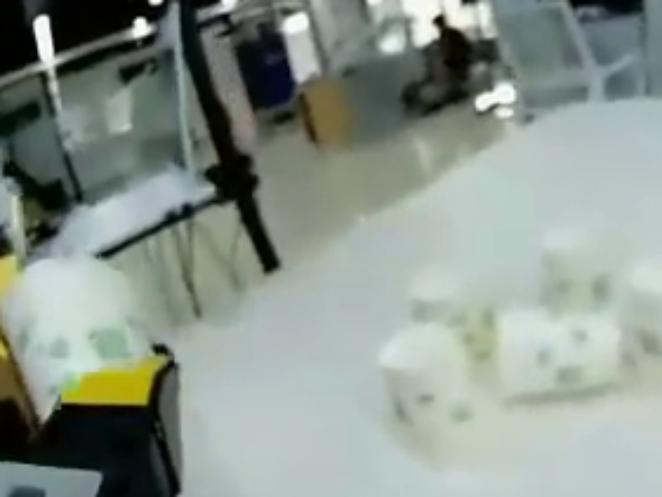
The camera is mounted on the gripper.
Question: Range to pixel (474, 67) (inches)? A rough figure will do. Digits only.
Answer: 204

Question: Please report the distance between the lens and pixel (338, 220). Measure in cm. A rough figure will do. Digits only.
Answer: 336

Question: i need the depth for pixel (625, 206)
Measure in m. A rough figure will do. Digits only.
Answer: 0.53

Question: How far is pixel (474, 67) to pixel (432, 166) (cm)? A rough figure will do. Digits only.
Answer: 215

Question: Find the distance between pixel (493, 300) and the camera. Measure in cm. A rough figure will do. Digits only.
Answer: 47

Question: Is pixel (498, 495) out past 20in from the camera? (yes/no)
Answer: No.

